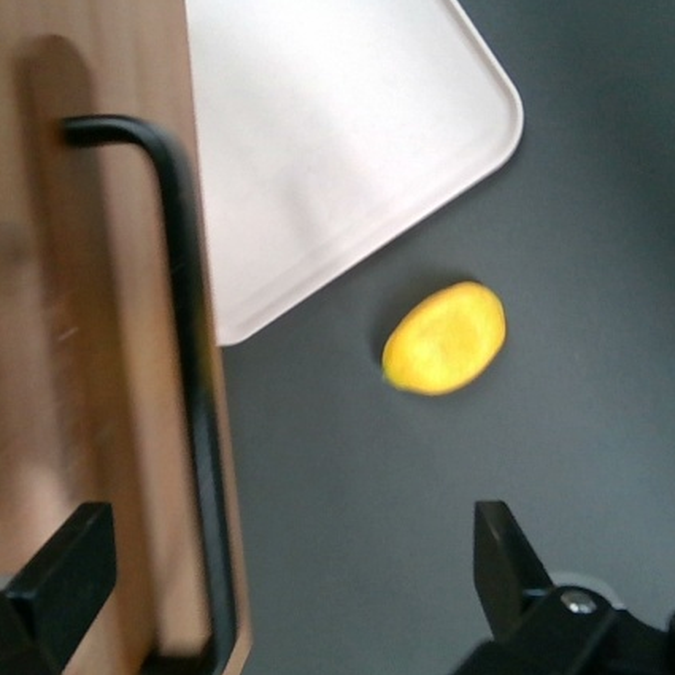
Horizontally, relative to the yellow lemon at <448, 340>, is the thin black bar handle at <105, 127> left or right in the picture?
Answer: Left.
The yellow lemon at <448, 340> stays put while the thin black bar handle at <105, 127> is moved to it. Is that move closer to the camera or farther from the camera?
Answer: Farther.
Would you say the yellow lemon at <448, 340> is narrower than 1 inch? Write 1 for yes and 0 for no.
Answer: 0
